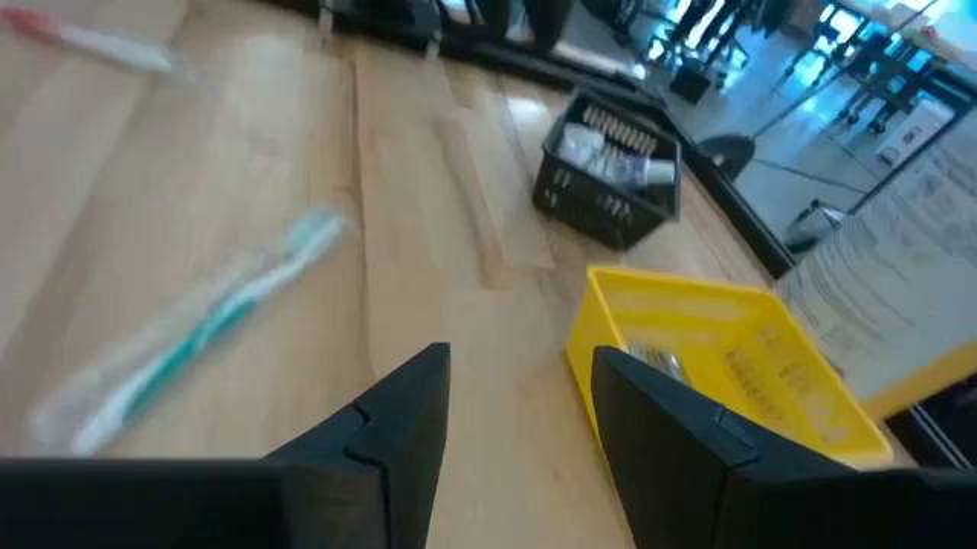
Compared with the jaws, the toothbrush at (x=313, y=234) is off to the left.
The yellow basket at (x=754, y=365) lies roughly 27.2 cm from the fingertips.
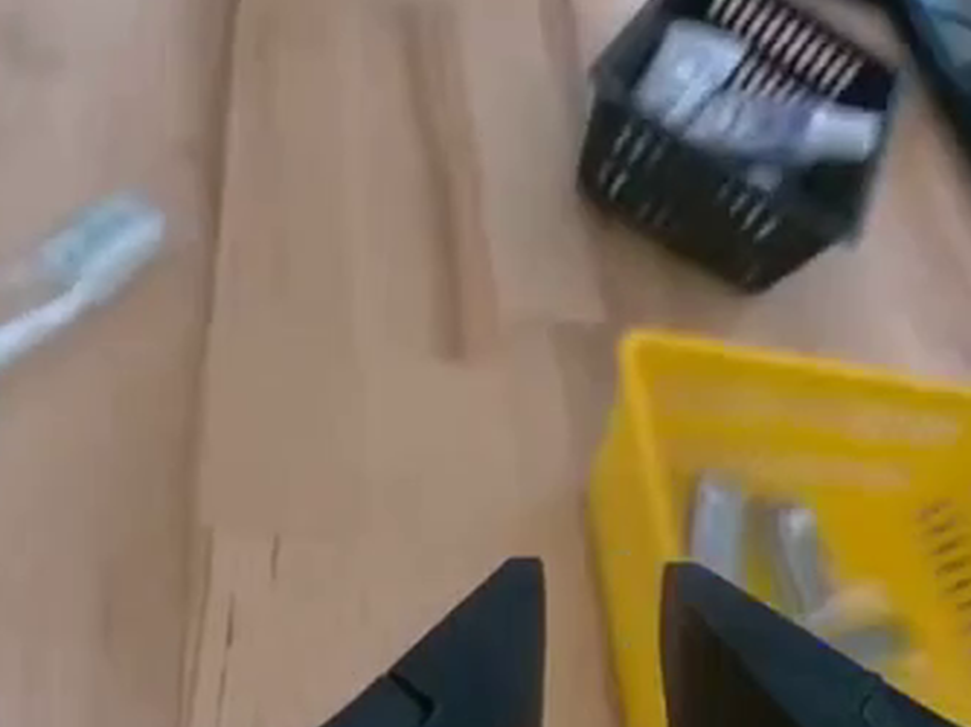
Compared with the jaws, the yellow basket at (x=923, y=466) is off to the right.
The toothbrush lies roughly 21.7 cm from the fingertips.
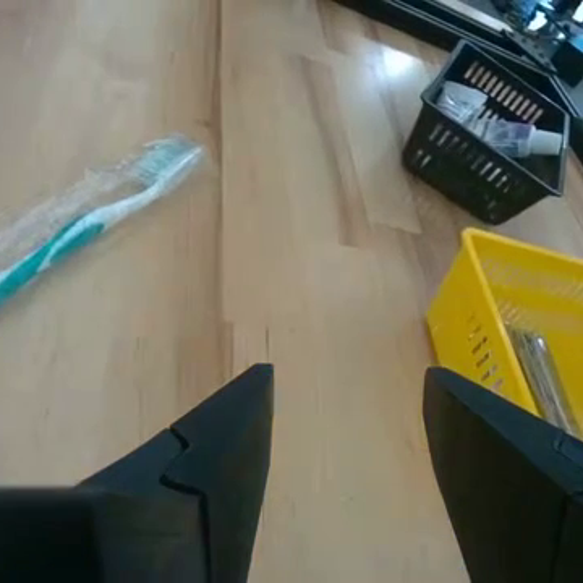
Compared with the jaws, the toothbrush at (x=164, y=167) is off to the left.
